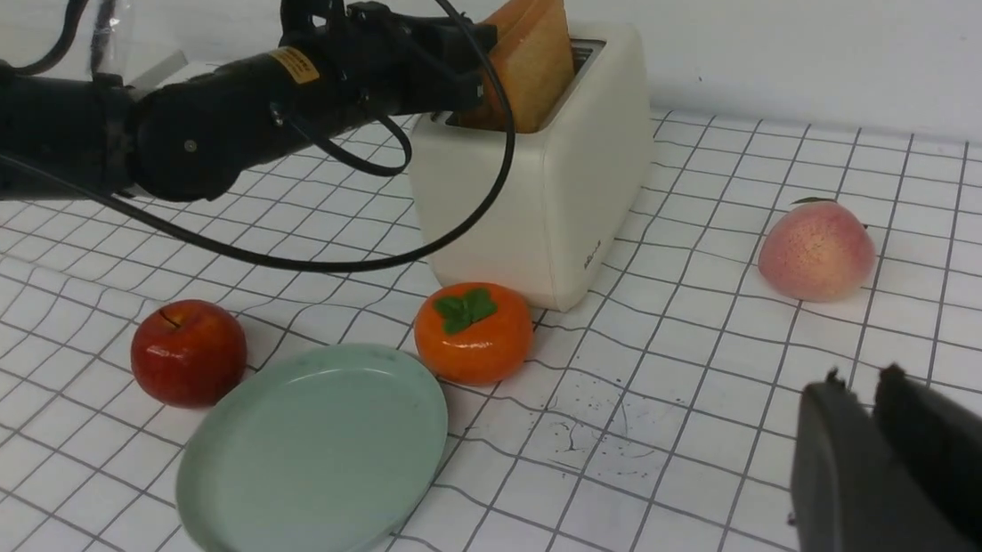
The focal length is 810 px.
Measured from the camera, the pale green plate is 57.3 cm away.
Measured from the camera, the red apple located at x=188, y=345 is 58.5 cm away.
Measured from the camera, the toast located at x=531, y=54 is 56.1 cm away.
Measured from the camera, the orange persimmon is 57.8 cm away.
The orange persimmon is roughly 8.6 cm across.
